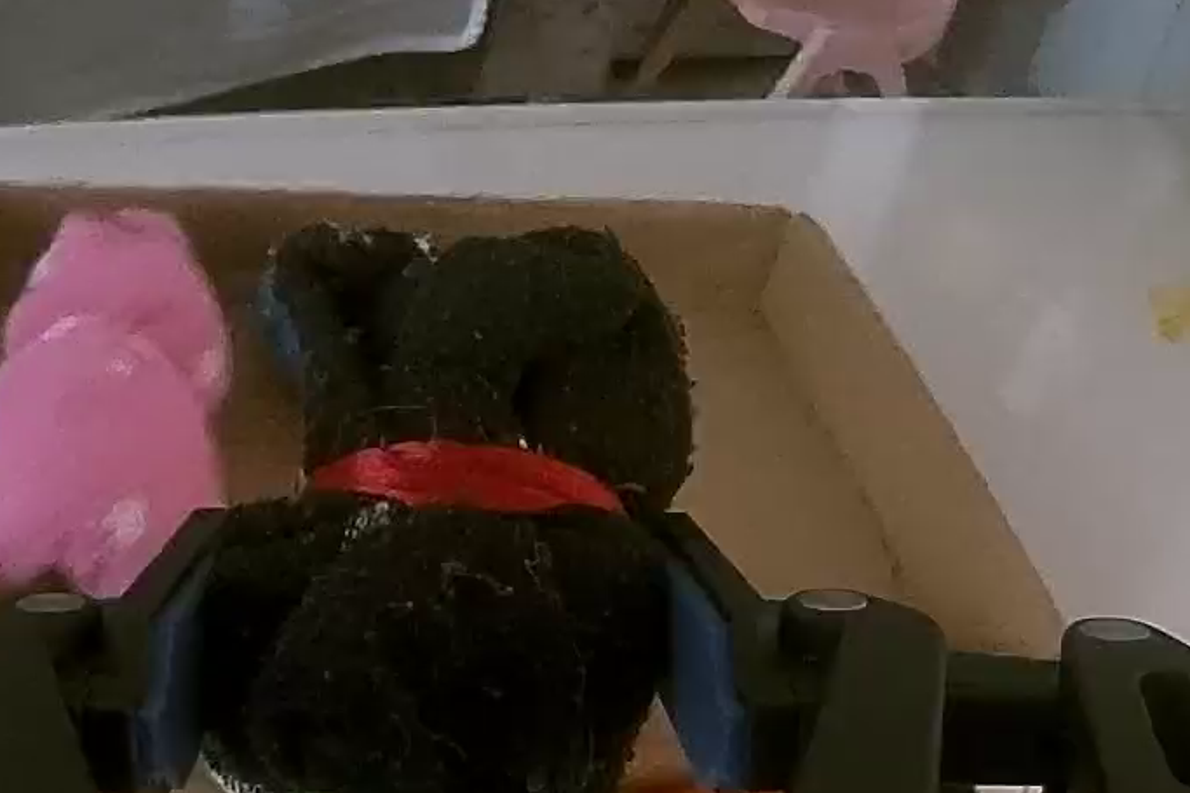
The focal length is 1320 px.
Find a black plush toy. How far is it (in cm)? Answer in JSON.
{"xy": [431, 638], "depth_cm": 11.2}
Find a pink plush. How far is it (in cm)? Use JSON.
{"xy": [82, 457], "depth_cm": 32.5}
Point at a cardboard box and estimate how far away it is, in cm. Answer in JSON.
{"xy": [837, 473], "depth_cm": 45.7}
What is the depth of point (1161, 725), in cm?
8.4
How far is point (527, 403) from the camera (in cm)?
15.2
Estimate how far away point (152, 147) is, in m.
0.568
